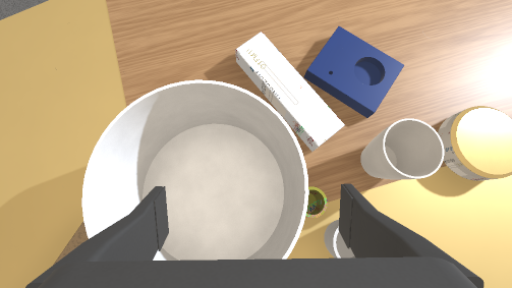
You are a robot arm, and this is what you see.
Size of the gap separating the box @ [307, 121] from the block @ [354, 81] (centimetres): 1.5 cm
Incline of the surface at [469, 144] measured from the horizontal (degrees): 0 deg
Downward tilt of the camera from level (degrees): 78 deg
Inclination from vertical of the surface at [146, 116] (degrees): 0 deg
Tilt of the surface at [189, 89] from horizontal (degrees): 89 deg
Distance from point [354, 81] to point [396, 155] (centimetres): 10.1 cm
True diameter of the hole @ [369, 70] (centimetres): 3.8 cm
